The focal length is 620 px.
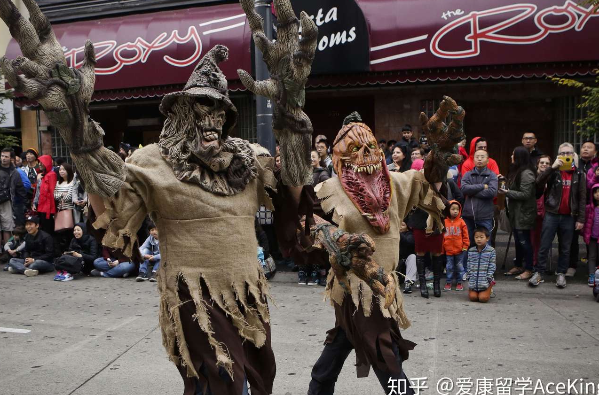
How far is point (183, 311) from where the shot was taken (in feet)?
9.50

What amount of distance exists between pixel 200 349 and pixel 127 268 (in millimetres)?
6556

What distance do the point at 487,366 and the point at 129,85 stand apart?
9097 mm

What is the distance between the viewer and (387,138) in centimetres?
1171

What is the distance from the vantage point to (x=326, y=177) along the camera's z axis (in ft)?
25.7

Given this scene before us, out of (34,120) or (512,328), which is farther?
(34,120)

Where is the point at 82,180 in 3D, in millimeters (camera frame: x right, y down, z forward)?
(-888, -69, 2505)

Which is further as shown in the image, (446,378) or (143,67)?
(143,67)

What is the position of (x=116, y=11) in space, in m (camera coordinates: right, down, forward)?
(-3.92, -3.99, 13.10)

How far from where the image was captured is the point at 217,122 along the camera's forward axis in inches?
115

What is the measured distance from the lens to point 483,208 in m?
8.15

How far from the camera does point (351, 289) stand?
383 centimetres

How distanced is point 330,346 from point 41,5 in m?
12.5

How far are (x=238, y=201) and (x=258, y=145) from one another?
432 mm

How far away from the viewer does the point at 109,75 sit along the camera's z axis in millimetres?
12063

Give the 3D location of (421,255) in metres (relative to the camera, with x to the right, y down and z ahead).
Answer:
(1.50, 0.72, 7.65)

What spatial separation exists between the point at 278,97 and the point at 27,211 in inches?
362

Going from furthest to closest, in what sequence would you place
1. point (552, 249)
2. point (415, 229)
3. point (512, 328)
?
point (552, 249) → point (415, 229) → point (512, 328)

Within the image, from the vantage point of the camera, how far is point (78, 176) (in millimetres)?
2511

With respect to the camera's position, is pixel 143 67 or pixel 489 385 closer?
pixel 489 385

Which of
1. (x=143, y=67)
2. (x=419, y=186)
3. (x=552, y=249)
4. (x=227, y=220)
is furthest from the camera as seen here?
(x=143, y=67)

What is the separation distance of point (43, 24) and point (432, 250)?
19.6 feet

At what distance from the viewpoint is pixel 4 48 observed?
1475 centimetres
